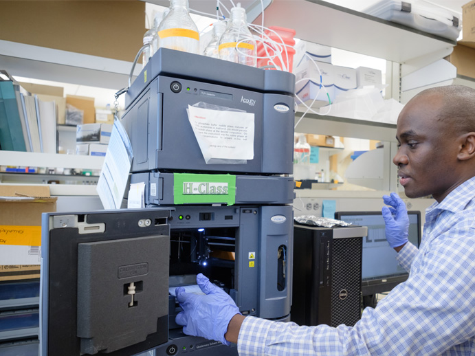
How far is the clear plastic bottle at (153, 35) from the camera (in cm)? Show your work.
Opposite edges: (158, 12), (148, 57)
Physical size ≈ 12.3 cm
Apparent size = √((158 − 148)² + (57 − 12)²) = 46 px
Focal length ≈ 350 px
Depth = focal length × physical size ÷ apparent size = 350 × 12.3 ÷ 46 = 93.6 cm
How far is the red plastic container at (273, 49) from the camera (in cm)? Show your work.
Opposite edges: (276, 26), (276, 69)
Physical size ≈ 13.4 cm
Apparent size = 69 − 26 = 43 px
Depth = focal length × physical size ÷ apparent size = 350 × 13.4 ÷ 43 = 109.1 cm
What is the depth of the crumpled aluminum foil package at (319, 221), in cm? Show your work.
Opposite edges: (294, 218), (351, 225)
Physical size ≈ 19.0 cm
Apparent size = √((351 − 294)² + (225 − 218)²) = 57 px
Depth = focal length × physical size ÷ apparent size = 350 × 19.0 ÷ 57 = 116.7 cm
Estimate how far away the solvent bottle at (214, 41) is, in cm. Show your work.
Opposite edges: (219, 20), (209, 56)
Physical size ≈ 10.3 cm
Apparent size = √((219 − 209)² + (56 − 20)²) = 37 px
Depth = focal length × physical size ÷ apparent size = 350 × 10.3 ÷ 37 = 97.4 cm
